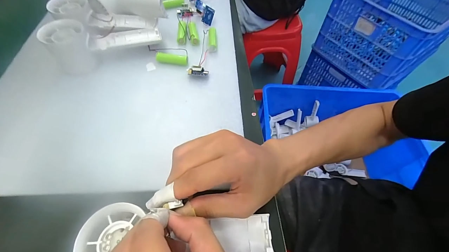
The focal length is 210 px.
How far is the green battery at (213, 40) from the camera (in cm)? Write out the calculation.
Edge pixels: (212, 27), (212, 52)
Physical size ≈ 4.3 cm
Size in pixels = 52 - 27 = 25 px
Depth = focal length × physical size / size in pixels = 210 × 4.3 / 25 = 36.1 cm
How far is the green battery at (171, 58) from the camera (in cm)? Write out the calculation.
Edge pixels: (155, 57), (187, 61)
Physical size ≈ 5.2 cm
Size in pixels = √((187 - 155)² + (61 - 57)²) = 32 px
Depth = focal length × physical size / size in pixels = 210 × 5.2 / 32 = 34.1 cm
